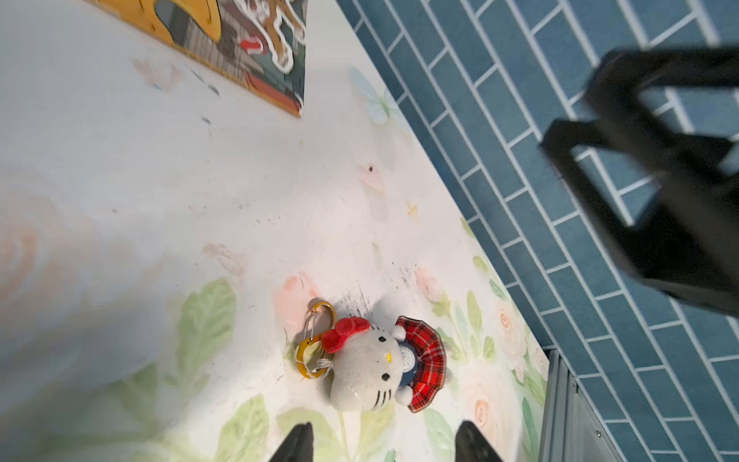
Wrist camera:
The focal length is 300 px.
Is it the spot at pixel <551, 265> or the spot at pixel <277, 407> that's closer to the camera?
spot at pixel <277, 407>
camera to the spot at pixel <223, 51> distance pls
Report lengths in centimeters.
25.6
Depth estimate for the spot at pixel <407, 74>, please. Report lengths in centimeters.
47.2
